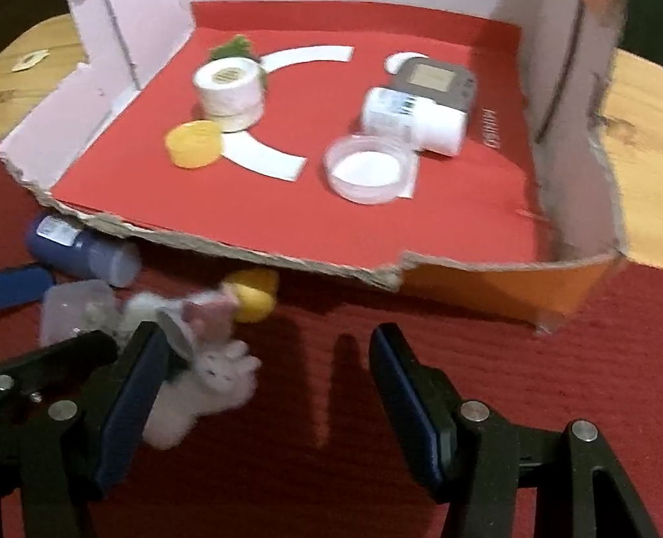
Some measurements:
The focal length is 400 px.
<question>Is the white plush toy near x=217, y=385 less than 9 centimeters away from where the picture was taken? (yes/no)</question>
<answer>No</answer>
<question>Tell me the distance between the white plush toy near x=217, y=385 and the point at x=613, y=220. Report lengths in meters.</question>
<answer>I'd say 0.146 meters.</answer>
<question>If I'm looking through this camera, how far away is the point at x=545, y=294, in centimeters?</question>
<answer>The depth is 11.7 centimeters.</answer>
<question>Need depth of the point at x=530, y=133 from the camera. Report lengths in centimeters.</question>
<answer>It's 20.3 centimeters away.</answer>
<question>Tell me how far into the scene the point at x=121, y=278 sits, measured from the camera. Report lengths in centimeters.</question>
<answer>15.3 centimeters, roughly.</answer>
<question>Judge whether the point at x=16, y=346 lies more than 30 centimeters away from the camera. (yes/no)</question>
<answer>No</answer>
